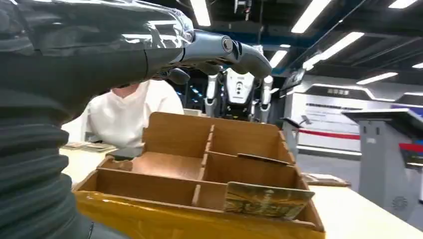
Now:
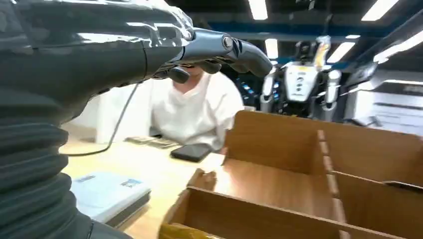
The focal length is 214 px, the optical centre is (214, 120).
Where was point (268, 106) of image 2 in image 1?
[212, 109]
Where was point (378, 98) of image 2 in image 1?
[308, 100]
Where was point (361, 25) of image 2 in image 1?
[291, 36]
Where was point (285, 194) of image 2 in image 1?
[185, 173]
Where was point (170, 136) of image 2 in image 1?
[110, 141]
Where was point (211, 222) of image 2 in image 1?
[115, 192]
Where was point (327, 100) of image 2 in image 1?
[263, 102]
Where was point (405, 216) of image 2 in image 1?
[248, 176]
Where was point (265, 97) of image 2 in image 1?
[208, 100]
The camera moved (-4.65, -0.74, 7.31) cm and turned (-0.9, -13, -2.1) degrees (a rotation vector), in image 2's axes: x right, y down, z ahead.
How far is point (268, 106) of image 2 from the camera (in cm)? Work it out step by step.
In image 1: (212, 109)
Lens distortion: small
Without the rotation = (212, 109) rotated by (0.9, 13, 2.1) degrees = (262, 106)
Parallax in x = 262 - 268 = -6 px, too small to triangulate
Estimated depth ≈ 213.8 cm
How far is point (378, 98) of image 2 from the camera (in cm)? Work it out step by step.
In image 1: (308, 100)
Lens distortion: small
Without the rotation = (308, 100) rotated by (0.9, 13, 2.1) degrees = (375, 98)
Parallax in x = 375 - 378 = -3 px, too small to triangulate
Estimated depth ≈ 523.9 cm
